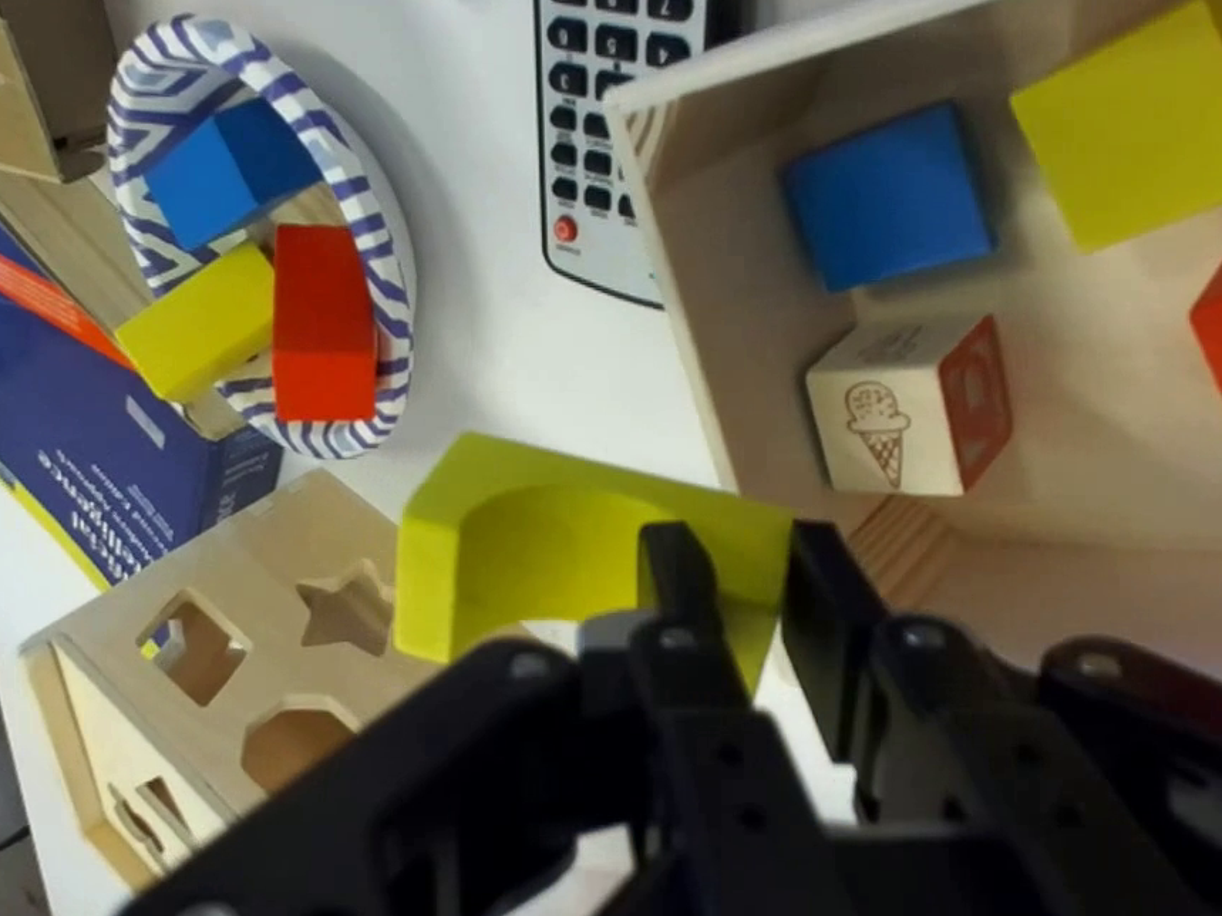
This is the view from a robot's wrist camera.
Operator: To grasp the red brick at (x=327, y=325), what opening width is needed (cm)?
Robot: 3.0 centimetres
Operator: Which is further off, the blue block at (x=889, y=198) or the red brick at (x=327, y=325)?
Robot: the red brick
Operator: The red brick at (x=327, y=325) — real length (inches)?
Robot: 2.5 inches
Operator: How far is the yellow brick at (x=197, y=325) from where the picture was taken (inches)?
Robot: 14.9 inches
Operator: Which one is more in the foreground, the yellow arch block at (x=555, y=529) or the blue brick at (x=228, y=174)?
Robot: the yellow arch block
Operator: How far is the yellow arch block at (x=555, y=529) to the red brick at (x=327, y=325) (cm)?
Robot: 16.1 centimetres
